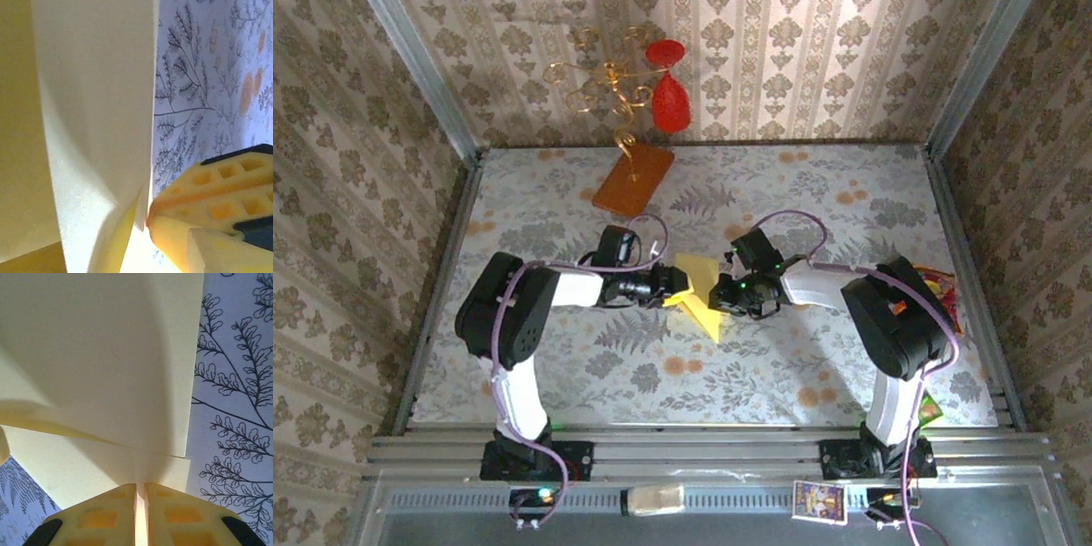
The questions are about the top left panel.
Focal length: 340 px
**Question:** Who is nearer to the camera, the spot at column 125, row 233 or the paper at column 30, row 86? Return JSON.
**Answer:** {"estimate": "paper at column 30, row 86"}

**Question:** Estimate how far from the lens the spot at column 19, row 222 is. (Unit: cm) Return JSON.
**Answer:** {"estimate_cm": 9.3}

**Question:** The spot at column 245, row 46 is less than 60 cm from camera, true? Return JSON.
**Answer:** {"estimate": true}

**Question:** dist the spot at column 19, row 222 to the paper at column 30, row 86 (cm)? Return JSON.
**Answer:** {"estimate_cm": 3.7}

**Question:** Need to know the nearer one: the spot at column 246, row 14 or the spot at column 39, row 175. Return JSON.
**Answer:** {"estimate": "spot at column 39, row 175"}

